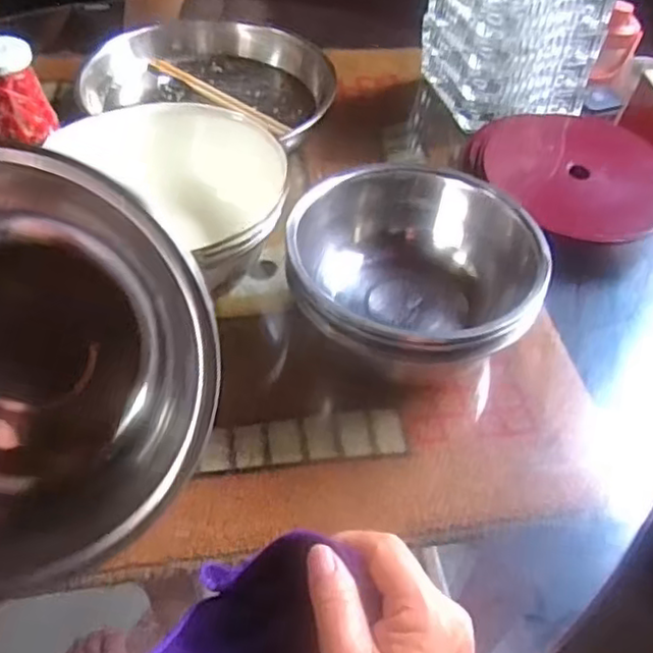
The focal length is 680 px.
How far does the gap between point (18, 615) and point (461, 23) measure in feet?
3.133

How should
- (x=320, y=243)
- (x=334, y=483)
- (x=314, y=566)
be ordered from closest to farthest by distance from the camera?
1. (x=314, y=566)
2. (x=334, y=483)
3. (x=320, y=243)

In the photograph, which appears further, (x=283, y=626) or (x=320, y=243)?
(x=320, y=243)

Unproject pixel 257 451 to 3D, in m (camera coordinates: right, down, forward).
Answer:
(-0.051, 0.091, 0.499)

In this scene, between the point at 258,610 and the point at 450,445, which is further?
the point at 450,445

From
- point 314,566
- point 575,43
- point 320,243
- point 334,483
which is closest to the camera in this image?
point 314,566

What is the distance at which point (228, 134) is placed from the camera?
549mm

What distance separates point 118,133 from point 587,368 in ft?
1.477

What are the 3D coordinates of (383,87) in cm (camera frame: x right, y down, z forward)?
(7.1, -29.8, 83.3)

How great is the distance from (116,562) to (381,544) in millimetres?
184

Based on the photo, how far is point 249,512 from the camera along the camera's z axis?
469mm

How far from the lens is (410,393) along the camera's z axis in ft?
1.733

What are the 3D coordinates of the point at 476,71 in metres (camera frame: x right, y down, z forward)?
(0.159, -0.271, 0.712)

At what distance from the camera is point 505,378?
0.562 metres

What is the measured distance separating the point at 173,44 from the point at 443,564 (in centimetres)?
80.2

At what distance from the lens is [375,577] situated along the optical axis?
36.1 cm

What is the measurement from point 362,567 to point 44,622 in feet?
2.526

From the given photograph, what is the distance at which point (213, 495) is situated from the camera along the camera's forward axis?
0.475 meters

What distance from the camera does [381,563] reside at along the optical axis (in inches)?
14.20

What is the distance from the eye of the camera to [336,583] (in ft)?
1.176

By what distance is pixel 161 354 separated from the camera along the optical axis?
347 millimetres

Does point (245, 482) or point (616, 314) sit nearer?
point (245, 482)

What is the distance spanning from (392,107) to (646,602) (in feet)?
2.473
